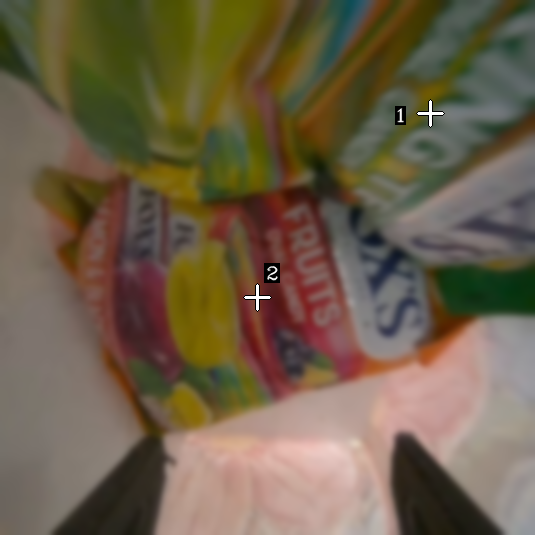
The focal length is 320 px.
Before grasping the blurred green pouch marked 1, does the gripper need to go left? No.
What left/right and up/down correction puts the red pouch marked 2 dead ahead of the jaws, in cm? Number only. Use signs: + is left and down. 0.5, -2.7
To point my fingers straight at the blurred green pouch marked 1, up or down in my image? up
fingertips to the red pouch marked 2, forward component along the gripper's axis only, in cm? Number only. 4.0
